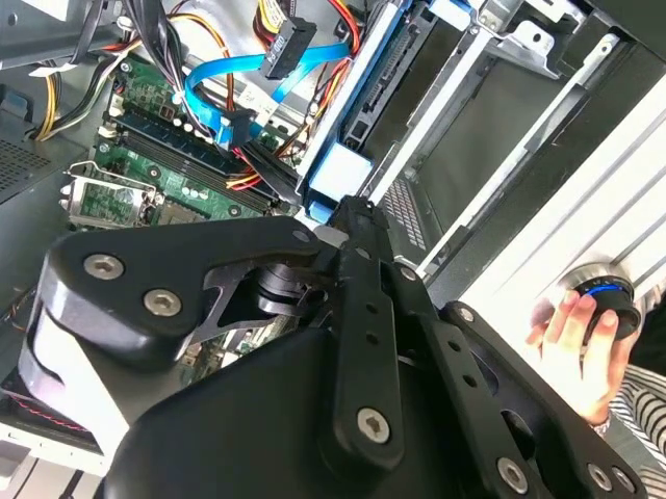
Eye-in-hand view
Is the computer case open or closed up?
The computer case is open, with its insides showing.
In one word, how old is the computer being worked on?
Unknown
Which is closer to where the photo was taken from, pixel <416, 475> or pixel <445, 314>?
pixel <416, 475>
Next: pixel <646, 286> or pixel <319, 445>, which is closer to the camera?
pixel <319, 445>
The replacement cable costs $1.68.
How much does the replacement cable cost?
It costs $1.68.
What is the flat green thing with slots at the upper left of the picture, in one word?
Motherboard
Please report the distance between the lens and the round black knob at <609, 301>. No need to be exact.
about 39 cm
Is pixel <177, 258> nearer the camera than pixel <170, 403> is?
no
